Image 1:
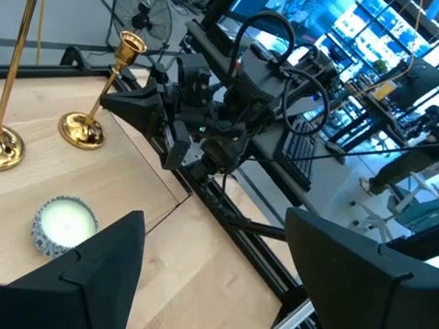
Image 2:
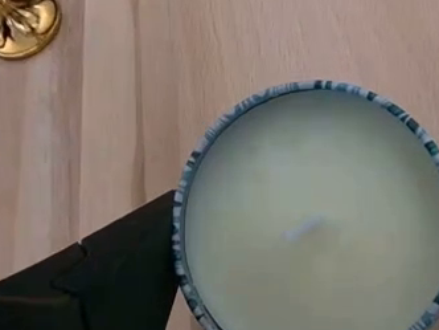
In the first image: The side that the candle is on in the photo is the left.
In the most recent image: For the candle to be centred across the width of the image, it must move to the left.
